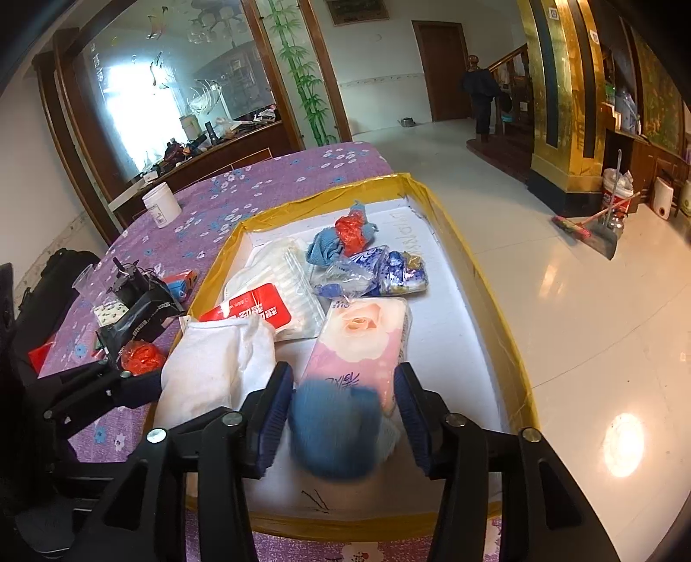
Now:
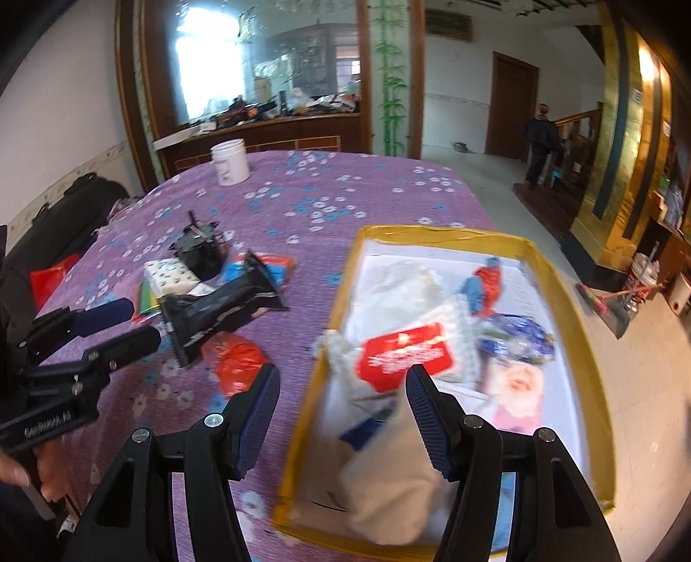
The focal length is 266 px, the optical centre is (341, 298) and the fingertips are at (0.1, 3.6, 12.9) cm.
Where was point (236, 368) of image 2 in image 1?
[137, 365]
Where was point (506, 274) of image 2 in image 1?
[390, 216]
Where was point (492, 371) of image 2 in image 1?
[329, 316]
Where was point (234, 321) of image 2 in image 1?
[150, 334]
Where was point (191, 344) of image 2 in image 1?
[119, 358]
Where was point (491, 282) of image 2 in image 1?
[348, 228]
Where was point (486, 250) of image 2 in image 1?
[363, 200]
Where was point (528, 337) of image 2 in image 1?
[374, 269]
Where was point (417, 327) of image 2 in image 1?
[242, 294]
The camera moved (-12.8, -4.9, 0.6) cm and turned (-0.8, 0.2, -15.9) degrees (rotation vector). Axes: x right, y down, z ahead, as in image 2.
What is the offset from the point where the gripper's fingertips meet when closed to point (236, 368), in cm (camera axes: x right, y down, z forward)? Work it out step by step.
Match in image 1: (137, 365)
Lens distortion: too large to triangulate
Estimated depth ≈ 19.0 cm
Right of the camera ≈ -8.1 cm
Down from the camera ≈ 5.4 cm
Offset = (right, down, depth) - fingertips = (-8.1, 5.4, 19.0) - (0.1, 3.6, 12.9) = (-8.2, 1.8, 6.1) cm
If I closed now, would that point be between the fingertips? no
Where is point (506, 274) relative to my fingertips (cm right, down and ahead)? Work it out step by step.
Match in image 1: (390, 216)
Lens distortion: too large to triangulate
Estimated depth ≈ 28.6 cm
Right of the camera ≈ 20.8 cm
Down from the camera ≈ -3.1 cm
Offset = (right, down, depth) - fingertips = (20.8, -3.1, 28.6) - (0.1, 3.6, 12.9) = (20.7, -6.7, 15.7) cm
If I closed now, would that point be between the fingertips? no
